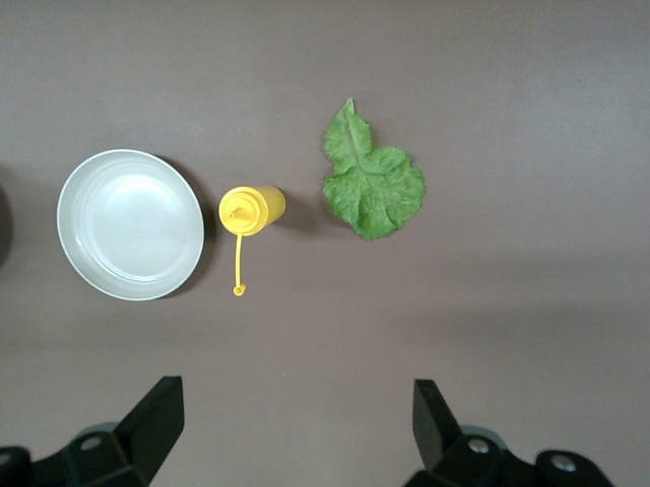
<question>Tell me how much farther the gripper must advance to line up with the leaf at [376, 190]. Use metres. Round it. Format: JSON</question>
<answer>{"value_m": 0.34}</answer>
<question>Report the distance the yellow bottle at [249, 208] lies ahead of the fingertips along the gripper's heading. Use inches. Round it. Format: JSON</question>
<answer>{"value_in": 8}</answer>
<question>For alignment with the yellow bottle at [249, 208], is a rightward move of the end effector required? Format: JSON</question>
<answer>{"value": false}</answer>
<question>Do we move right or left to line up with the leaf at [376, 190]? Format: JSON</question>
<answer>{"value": "right"}</answer>
